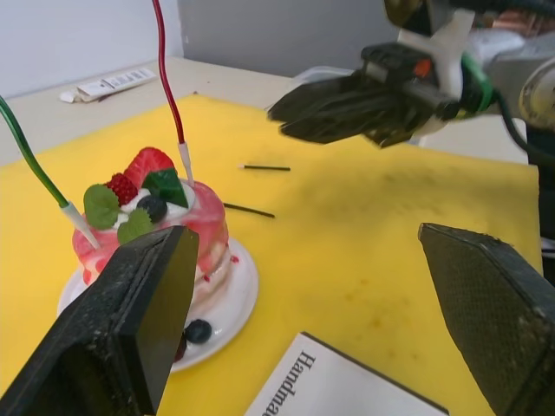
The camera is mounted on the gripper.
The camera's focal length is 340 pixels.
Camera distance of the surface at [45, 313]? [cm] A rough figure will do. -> That's 22 cm.
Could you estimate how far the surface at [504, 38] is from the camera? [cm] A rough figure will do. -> That's 24 cm.
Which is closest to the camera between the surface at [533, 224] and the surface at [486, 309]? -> The surface at [486, 309] is nearer the lens.
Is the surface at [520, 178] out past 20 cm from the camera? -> Yes
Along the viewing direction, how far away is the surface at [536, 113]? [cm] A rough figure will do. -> I'd say 26 cm.
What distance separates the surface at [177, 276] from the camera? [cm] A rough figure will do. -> Estimated at 8 cm.
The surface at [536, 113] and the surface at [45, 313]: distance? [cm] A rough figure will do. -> Straight line: 38 cm.
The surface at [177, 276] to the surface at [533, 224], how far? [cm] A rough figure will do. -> Looks like 33 cm.
